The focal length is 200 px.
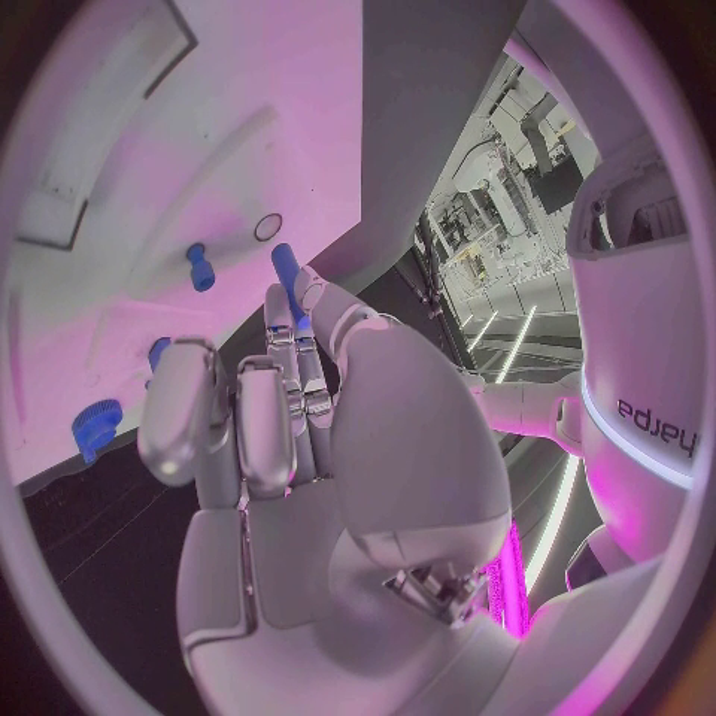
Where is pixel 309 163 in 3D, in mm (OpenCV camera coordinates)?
(-26, -97, 103)

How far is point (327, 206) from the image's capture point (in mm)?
155

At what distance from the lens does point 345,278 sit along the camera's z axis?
394 millimetres

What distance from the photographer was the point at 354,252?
1.010ft

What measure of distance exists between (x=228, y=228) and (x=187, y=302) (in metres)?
0.06

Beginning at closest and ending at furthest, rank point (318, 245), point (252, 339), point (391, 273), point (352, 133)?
point (352, 133) < point (318, 245) < point (252, 339) < point (391, 273)

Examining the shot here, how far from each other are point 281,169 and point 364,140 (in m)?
0.07

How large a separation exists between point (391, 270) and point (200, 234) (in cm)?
64.4

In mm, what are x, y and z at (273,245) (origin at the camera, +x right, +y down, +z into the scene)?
(-62, -72, 146)

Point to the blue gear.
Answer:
[96, 428]

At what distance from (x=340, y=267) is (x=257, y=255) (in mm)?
197

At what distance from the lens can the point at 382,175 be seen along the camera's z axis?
6.48 inches

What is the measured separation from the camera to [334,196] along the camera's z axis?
0.15 meters

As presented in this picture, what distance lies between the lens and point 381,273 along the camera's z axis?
612mm

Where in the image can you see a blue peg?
[284, 267]

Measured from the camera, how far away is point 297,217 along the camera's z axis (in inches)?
5.52

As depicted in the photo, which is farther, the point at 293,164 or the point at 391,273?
the point at 391,273

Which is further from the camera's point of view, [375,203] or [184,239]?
[375,203]

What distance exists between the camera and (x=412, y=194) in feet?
0.80
